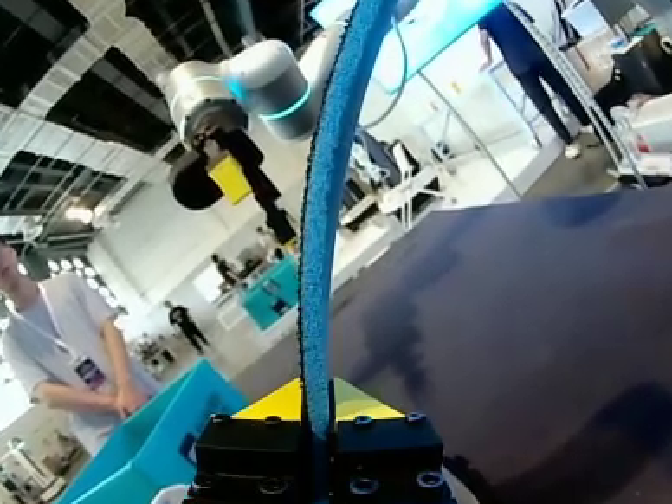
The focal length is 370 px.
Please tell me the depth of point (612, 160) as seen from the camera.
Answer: ~1866 mm
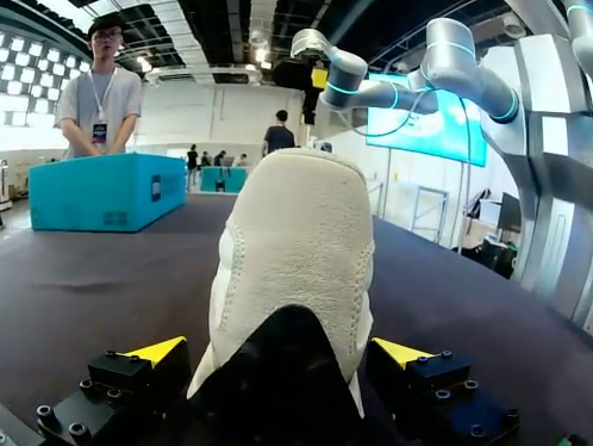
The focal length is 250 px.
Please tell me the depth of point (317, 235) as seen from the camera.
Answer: ~71 mm
